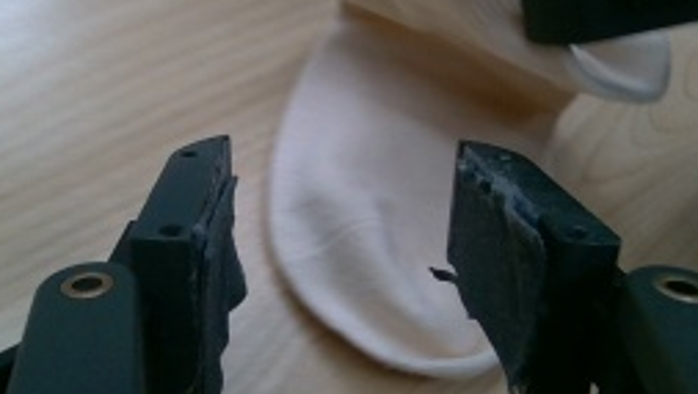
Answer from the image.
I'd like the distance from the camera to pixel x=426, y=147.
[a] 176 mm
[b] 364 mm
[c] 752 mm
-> a
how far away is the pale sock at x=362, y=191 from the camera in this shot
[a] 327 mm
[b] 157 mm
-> b
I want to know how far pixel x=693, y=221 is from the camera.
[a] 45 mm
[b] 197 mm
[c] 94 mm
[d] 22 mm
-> b
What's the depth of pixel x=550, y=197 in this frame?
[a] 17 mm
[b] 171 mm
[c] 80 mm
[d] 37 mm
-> c
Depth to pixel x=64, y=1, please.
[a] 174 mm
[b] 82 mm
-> a
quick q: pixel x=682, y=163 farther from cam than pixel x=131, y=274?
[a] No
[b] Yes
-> b
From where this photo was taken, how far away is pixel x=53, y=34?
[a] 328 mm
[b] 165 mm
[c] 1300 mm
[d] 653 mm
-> b
